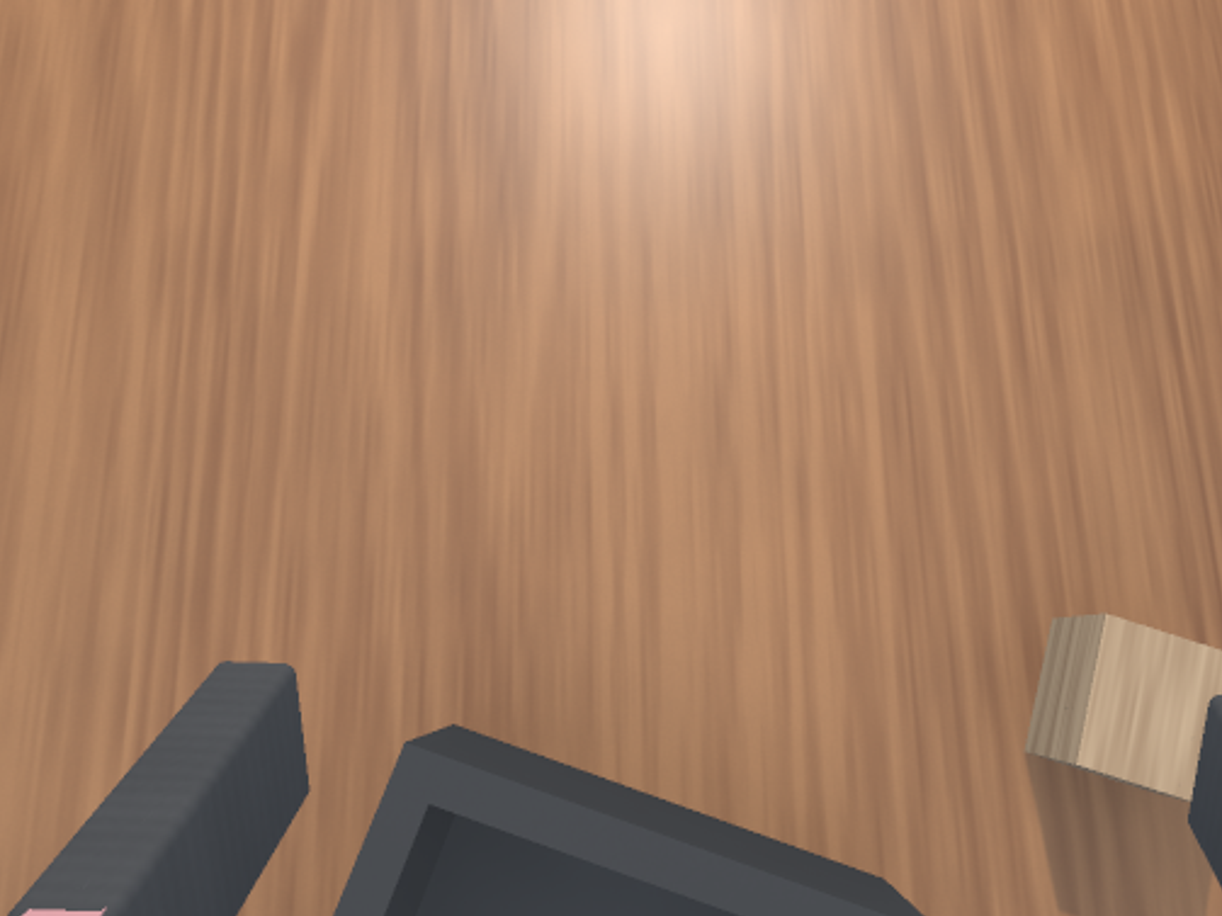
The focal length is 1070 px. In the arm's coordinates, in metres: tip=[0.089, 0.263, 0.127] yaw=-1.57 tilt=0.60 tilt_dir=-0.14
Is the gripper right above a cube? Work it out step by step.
Cube: at (1128, 700)
Where the gripper would land if lowered vertically: (697, 701)
Gap right in the image ≈ 0.087 m
Gap up in the image ≈ 0.004 m
Image right, in the arm's axes = (cos(yaw), sin(yaw)) = (cos(-1.57), sin(-1.57)) = (0.001, -1.000)
Image up, in the arm's axes = (-sin(yaw), cos(yaw)) = (1.000, 0.001)
Move = gap right × image right + gap up × image up = 0.087 × (0.001, -1.000) + 0.004 × (1.000, 0.001) = (0.004, -0.087) m
Goal = tip + move = (0.089, 0.263) + (0.004, -0.087) = (0.093, 0.176) m
Length of the move = √(0.004² + (-0.087)²) = 0.087 m
Lined up (within 0.02 m)? 0.087 ≥ 0.02, so no
